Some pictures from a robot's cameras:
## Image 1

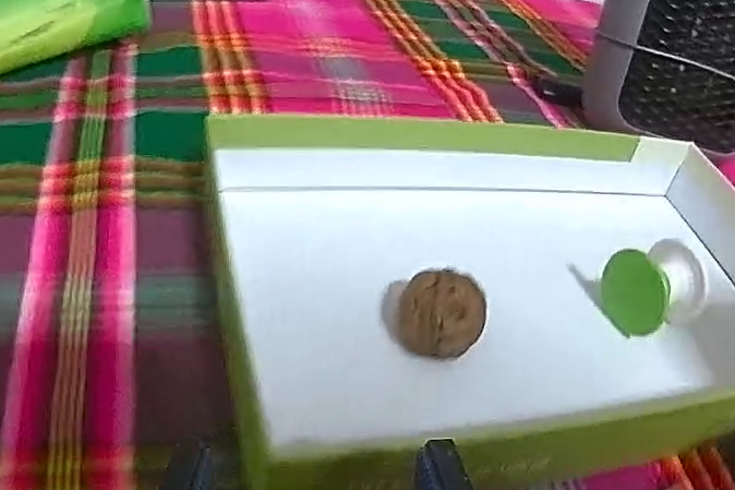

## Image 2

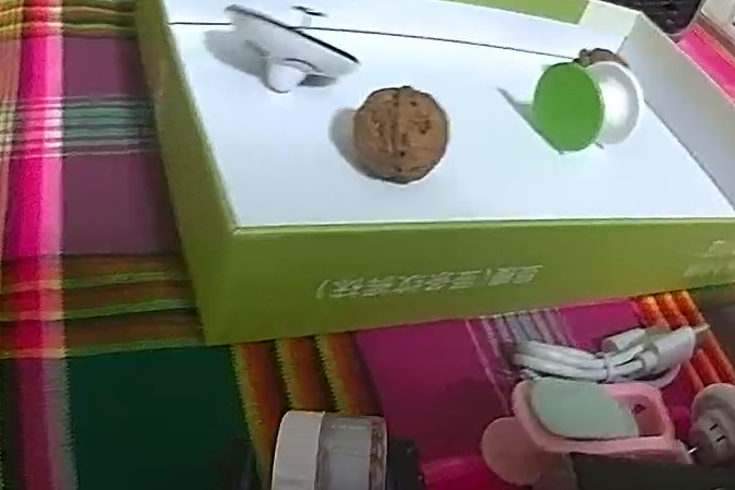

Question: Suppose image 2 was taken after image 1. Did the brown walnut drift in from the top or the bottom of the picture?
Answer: the bottom

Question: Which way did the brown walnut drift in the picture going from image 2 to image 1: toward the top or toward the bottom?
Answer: toward the bottom

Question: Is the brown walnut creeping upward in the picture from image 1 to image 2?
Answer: yes

